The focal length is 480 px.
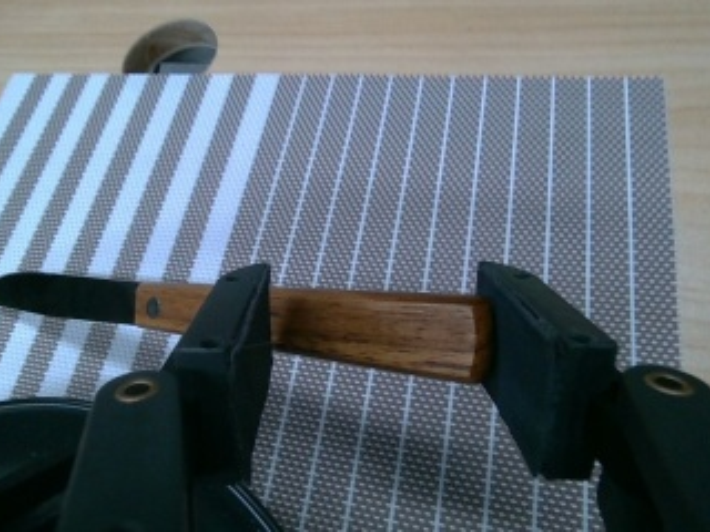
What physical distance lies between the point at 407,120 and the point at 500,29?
0.059 m

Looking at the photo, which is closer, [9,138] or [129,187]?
[129,187]

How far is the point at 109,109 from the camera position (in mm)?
224

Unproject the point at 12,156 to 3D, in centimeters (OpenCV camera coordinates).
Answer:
(-16.4, -5.3, 22.2)

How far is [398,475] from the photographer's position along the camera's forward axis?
0.144 m

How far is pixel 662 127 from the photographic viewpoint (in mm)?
176

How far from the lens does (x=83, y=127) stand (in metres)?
0.222

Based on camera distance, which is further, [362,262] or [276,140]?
[276,140]

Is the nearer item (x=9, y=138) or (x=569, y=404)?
(x=569, y=404)

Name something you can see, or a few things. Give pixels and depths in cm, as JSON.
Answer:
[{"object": "handle", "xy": [369, 329], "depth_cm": 9.6}]

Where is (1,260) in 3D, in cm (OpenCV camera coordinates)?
(-15.1, -0.2, 19.8)

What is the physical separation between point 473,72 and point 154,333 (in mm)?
163

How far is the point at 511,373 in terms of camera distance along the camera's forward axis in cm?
8.5

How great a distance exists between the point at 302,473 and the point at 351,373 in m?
0.034

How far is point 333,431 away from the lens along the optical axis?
15.1cm

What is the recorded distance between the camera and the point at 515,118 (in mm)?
187

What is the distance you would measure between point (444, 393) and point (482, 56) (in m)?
0.139

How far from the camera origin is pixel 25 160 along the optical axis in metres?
0.219
